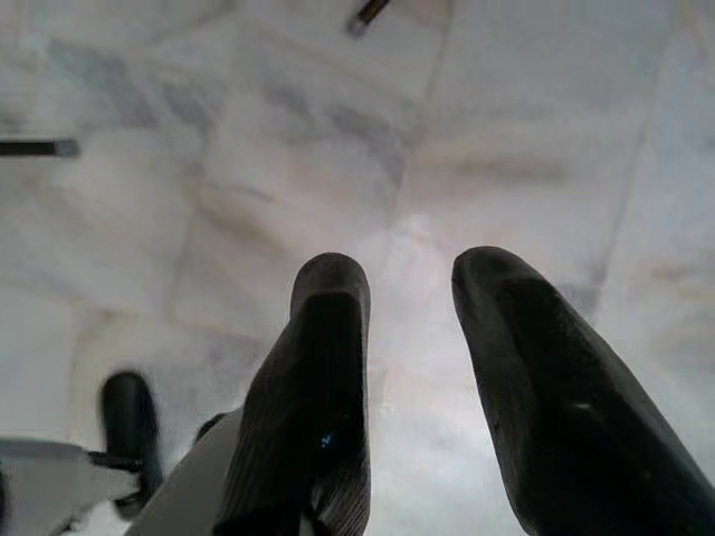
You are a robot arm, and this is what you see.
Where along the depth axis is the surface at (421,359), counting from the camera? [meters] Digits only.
0.631
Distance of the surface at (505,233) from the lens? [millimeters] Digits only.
643
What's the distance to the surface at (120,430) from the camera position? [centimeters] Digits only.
59.0
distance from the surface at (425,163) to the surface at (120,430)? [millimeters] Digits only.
544
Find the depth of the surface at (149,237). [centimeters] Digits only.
60.7
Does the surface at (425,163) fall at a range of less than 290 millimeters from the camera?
No
